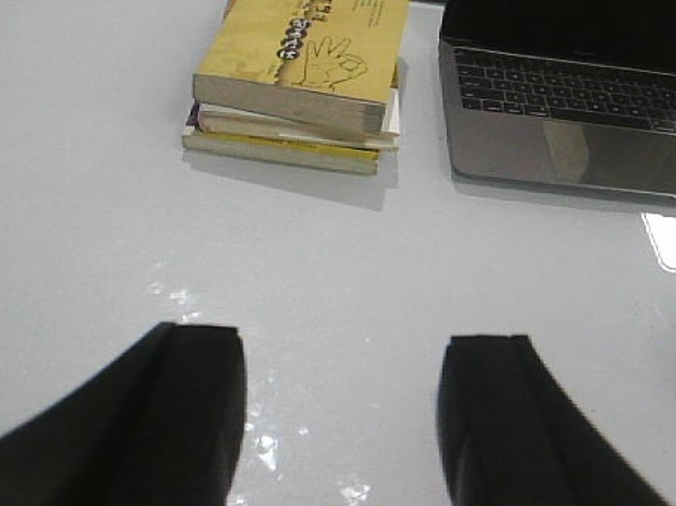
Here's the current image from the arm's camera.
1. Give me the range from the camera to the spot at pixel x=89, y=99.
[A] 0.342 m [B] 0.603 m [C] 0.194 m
[B]
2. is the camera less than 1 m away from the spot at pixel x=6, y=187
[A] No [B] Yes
[B]
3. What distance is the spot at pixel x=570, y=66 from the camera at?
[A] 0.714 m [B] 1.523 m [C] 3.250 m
[A]
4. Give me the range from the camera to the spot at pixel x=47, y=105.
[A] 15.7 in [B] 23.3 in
[B]
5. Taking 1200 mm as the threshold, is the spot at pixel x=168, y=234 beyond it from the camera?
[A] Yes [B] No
[B]
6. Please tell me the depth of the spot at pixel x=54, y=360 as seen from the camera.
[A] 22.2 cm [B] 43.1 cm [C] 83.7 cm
[B]
